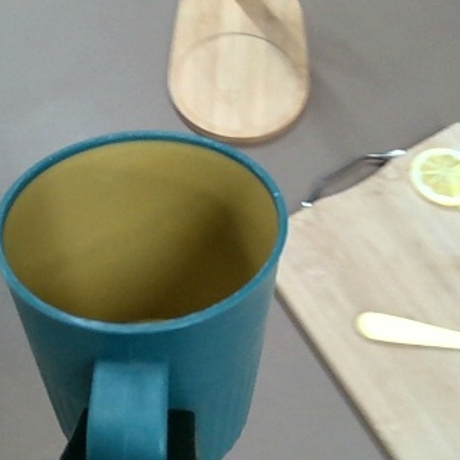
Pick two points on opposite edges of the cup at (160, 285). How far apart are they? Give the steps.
Physical size ≈ 10.7 cm
Edges: (103, 136), (226, 454)
Apparent size = √((226 - 103)² + (454 - 136)²) = 341 px
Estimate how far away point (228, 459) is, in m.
0.425
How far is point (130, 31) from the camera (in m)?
0.589
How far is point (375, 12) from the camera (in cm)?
59.3
